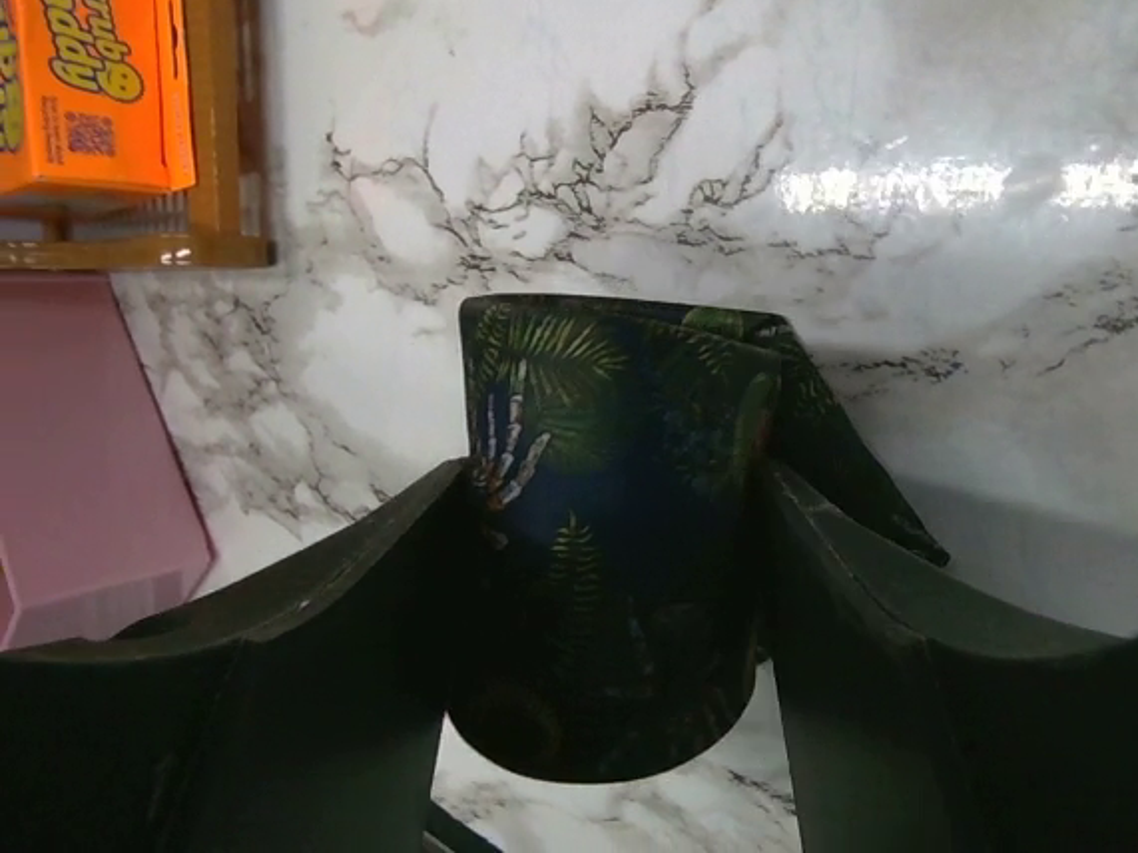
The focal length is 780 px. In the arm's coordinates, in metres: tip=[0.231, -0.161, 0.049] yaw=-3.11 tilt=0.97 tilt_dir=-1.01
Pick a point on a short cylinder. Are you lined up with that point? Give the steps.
Short cylinder: pixel (608, 555)
Spot straight below the gripper: (609, 482)
Error right in the picture ≈ 0.021 m
Error up in the picture ≈ -0.004 m
Picture right, in the arm's axes = (cos(yaw), sin(yaw)) = (cos(-3.11), sin(-3.11)) = (-1.000, -0.032)
Picture up, in the arm's axes = (-sin(yaw), cos(yaw)) = (0.032, -1.000)
Move = error right × picture right + error up × picture up = 0.021 × (-1.000, -0.032) + (-0.004) × (0.032, -1.000) = (-0.021, 0.003) m
Target = tip + move = (0.231, -0.161) + (-0.021, 0.003) = (0.210, -0.158) m
Distance to move = √((-0.021)² + 0.003²) = 0.021 m
Lined up (within 0.02 m)? 0.021 ≥ 0.02, so no
